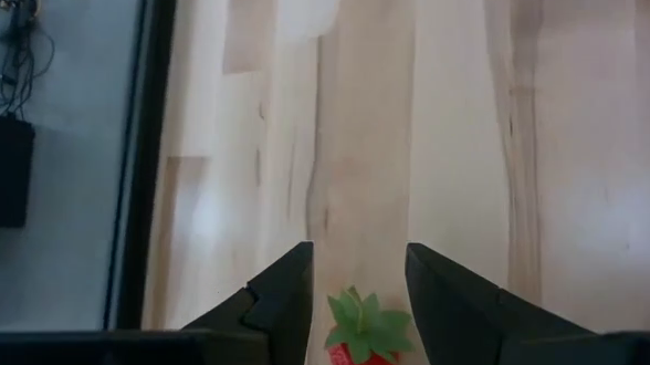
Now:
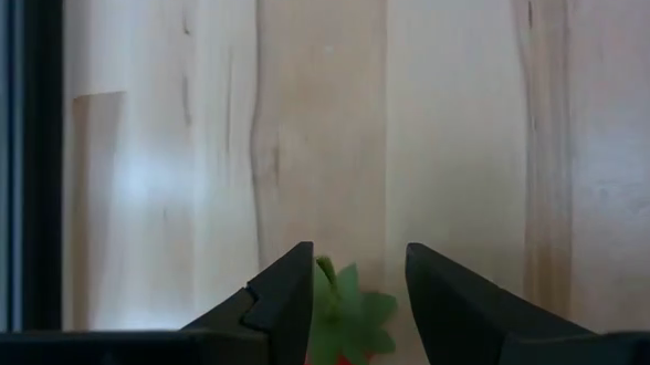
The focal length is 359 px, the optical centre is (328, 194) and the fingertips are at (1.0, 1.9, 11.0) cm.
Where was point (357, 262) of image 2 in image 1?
[377, 292]
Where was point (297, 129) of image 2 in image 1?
[343, 193]
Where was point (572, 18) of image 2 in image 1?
[539, 132]
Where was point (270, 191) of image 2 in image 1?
[320, 241]
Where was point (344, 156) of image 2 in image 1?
[377, 214]
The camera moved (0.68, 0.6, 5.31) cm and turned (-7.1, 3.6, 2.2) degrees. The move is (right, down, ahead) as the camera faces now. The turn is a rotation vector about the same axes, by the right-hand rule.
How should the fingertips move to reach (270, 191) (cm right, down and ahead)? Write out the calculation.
Same point in image 1: (320, 241)
Lens distortion: small
Corrected for the turn = (320, 241) rotated by (7.1, -3.6, -2.2) degrees = (298, 197)
Parallax in x = 298 - 270 = 28 px
Pixels from centre = 298 - 328 = -30 px
Depth = (focal length * move right - pixels from centre * move ahead) / parallax = (359 * 0.68 - (-30) * 5.31) / 28 = (244.12 - (-159.3)) / 28 = 403.42 / 28 = 14.4 cm
Right of the camera = (x - centre x) * depth / focal length = (270 - 328) * 14.4 / 359 = -2.3 cm
Down from the camera = (y - centre y) * depth / focal length = (191 - 194) * 14.4 / 359 = -0.1 cm
From the fingertips = (right, down, depth) - fingertips = (-2.3, -0.1, 14.4) - (1.0, 1.9, 11.0) = (-3.3, -2.0, 3.4) cm
Would closing now pinch that exact spot? no
